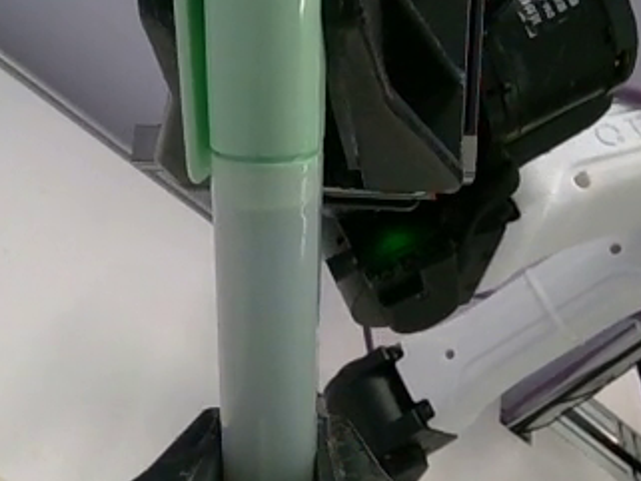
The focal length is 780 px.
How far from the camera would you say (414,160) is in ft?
0.52

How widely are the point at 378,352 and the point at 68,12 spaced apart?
0.45 m

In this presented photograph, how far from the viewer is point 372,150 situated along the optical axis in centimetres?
15.2

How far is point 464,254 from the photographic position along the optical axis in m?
0.30

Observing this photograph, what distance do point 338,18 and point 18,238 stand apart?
549 millimetres

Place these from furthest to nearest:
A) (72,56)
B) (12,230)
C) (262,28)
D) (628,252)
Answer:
(72,56)
(12,230)
(628,252)
(262,28)

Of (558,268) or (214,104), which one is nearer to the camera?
(214,104)

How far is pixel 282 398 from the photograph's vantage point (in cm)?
10.4

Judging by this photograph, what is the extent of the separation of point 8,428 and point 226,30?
0.46 m

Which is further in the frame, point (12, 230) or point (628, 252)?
point (12, 230)

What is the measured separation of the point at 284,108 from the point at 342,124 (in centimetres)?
5.1

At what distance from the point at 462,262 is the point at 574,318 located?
7.97 inches

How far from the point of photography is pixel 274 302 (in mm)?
98

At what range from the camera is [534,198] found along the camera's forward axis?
0.33m

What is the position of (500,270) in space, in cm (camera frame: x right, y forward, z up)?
(7.7, 33.9, -1.3)

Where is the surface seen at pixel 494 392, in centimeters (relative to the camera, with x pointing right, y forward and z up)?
(11.3, 50.3, -9.9)

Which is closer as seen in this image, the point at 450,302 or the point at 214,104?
the point at 214,104

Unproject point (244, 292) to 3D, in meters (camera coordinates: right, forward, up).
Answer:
(-0.010, 0.098, -0.007)

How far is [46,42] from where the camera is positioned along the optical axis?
767mm

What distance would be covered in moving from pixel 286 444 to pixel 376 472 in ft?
0.04

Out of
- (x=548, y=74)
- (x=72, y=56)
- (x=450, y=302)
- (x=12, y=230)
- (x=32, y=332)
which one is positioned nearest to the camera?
(x=548, y=74)

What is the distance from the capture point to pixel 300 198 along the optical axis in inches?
3.69

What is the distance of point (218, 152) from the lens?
9.2 centimetres
